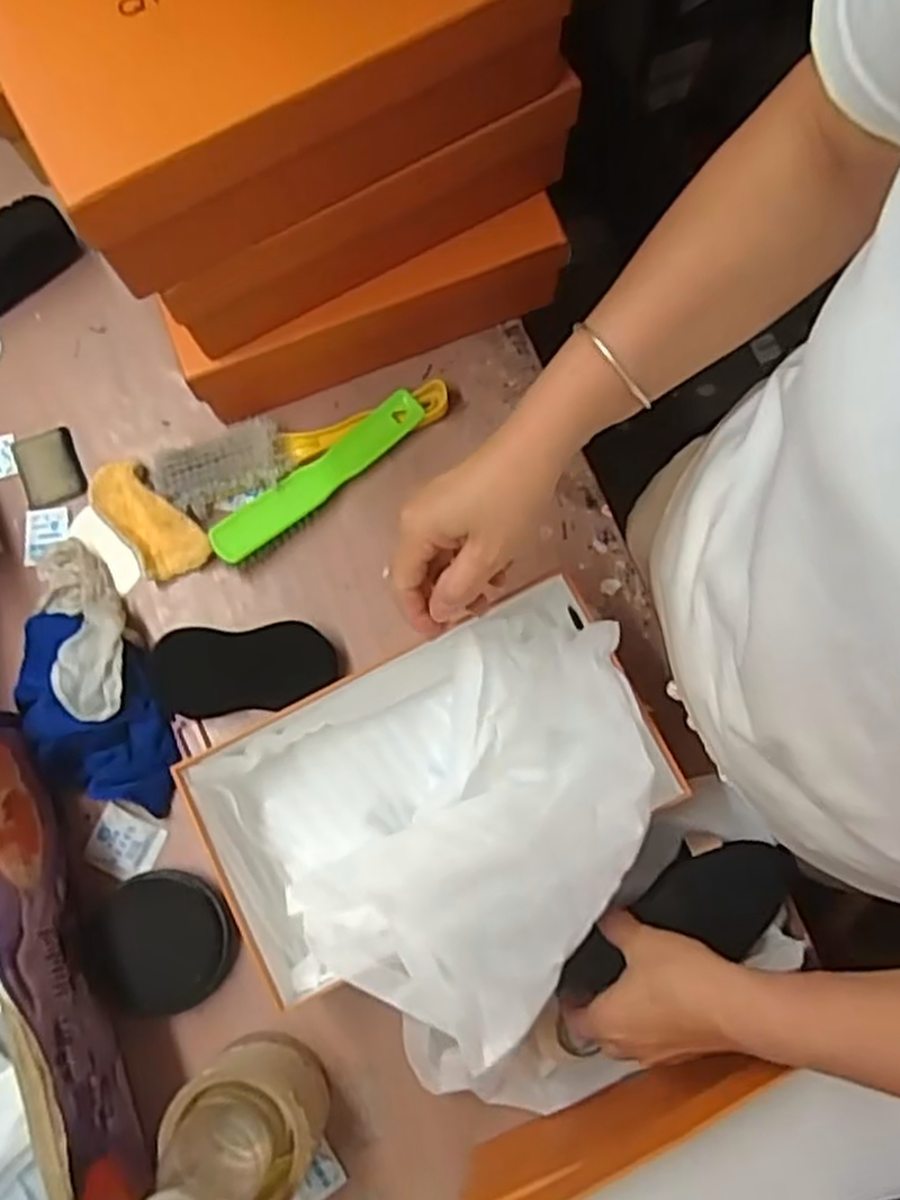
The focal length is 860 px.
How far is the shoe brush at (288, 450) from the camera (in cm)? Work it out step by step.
Edge pixels: (158, 492), (449, 388)
Actual size across the view ≈ 23.7 cm
Apparent size = √((449 - 158)² + (492 - 388)²) = 309 px
Distance = focal length × actual size / apparent size = 860 × 23.7 / 309 = 66.0 cm
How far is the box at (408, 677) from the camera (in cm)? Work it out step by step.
Edge pixels: (231, 912), (643, 702)
Actual size across the view ≈ 30.4 cm
Apparent size = √((643 - 231)² + (912 - 702)²) = 462 px
Distance = focal length × actual size / apparent size = 860 × 30.4 / 462 = 56.6 cm
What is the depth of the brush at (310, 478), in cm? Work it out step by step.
Edge pixels: (214, 554), (420, 404)
Actual size across the view ≈ 19.4 cm
Apparent size = √((420 - 214)² + (554 - 404)²) = 255 px
Distance = focal length × actual size / apparent size = 860 × 19.4 / 255 = 65.4 cm
